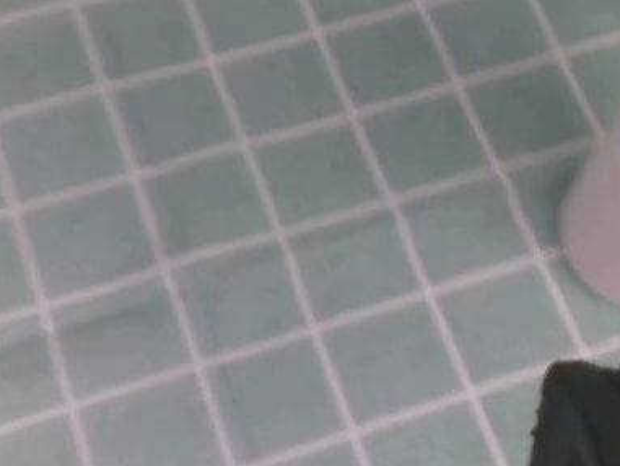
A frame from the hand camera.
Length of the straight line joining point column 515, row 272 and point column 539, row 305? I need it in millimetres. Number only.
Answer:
15
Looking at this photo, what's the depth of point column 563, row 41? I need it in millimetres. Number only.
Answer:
425
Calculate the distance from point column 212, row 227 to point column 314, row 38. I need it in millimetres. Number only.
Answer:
94
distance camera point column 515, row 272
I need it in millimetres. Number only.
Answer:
388
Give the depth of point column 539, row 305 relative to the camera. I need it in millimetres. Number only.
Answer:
384
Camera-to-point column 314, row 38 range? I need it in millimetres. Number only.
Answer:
410
